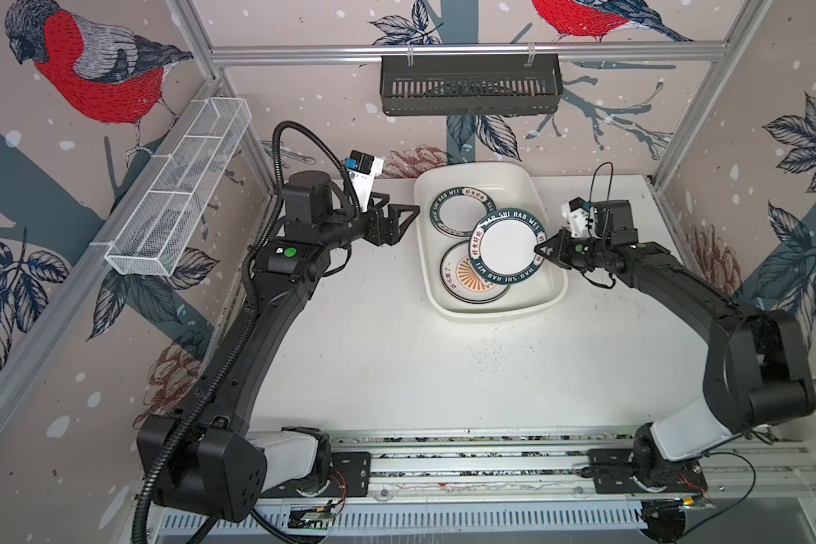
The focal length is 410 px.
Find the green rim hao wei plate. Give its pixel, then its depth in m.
(455, 210), 1.159 m
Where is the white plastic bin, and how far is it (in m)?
(481, 226), 0.959 m
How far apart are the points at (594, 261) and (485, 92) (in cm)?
53.9
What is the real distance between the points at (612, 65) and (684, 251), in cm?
54.8
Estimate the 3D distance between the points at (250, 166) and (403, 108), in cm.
54.9
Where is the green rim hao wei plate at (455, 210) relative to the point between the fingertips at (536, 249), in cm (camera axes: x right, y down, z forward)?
-17.1, -9.1, 25.8
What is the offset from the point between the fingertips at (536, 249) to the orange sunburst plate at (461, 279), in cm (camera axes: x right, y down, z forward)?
-16.1, 8.2, 9.6
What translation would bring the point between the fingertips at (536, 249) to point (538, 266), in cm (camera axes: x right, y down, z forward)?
0.0, 3.4, -2.3
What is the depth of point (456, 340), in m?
0.915
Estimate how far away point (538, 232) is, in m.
0.910
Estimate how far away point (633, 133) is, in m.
1.153
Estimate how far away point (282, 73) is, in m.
1.009
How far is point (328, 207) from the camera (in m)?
0.590
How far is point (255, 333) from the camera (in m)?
0.463
